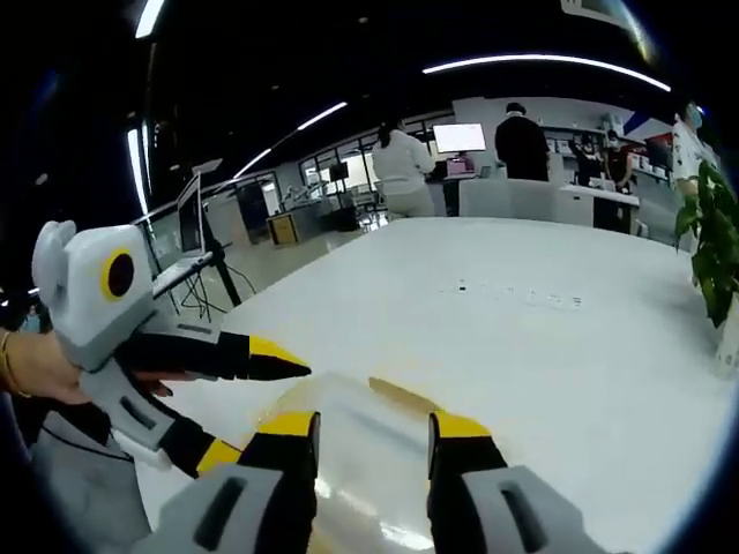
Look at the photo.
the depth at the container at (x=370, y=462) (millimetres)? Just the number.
179
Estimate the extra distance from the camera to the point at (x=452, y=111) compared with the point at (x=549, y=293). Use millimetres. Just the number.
2672
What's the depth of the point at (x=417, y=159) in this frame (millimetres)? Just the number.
1271
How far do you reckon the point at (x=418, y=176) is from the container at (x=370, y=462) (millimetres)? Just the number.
1486
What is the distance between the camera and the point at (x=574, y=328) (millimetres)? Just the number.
248
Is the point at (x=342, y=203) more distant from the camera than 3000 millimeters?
yes
